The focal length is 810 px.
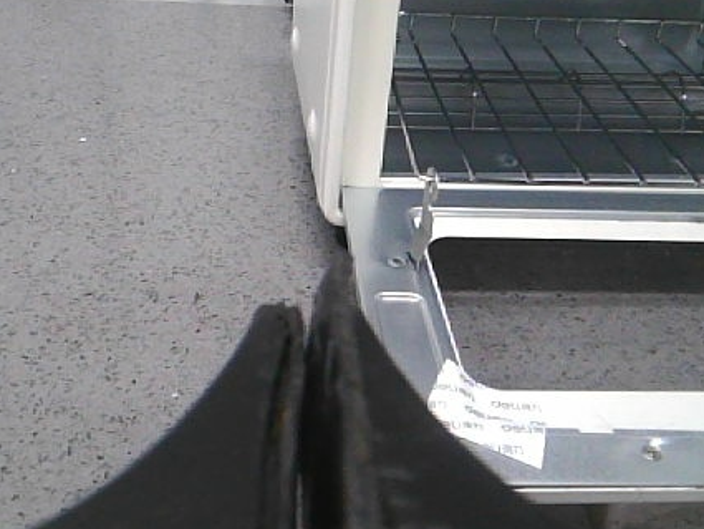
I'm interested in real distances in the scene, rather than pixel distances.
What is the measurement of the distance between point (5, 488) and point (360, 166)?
0.189 meters

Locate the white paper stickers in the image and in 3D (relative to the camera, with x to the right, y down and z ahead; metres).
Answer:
(502, 420), at (0.048, 0.049, 0.268)

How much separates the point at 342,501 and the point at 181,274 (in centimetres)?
30.6

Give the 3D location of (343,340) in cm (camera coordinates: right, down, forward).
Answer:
(-0.1, 1.0, 10.6)

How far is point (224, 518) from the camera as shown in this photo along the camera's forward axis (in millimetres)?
66

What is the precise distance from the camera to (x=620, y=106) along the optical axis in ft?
1.666

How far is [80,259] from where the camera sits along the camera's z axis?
1.240 ft

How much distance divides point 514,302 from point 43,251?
0.220 m

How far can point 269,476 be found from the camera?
7.6cm

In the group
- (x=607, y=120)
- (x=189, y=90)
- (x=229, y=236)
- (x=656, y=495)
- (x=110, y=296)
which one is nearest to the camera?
(x=656, y=495)

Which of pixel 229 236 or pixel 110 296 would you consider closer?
pixel 110 296

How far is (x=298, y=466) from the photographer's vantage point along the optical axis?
10.1 centimetres

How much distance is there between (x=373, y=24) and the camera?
32.3cm

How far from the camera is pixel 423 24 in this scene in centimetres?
54.5

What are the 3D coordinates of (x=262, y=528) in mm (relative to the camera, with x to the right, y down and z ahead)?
(-7, 20, 65)

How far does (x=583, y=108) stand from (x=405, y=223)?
207mm

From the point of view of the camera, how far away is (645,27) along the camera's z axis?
563 millimetres

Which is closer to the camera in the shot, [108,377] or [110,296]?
[108,377]
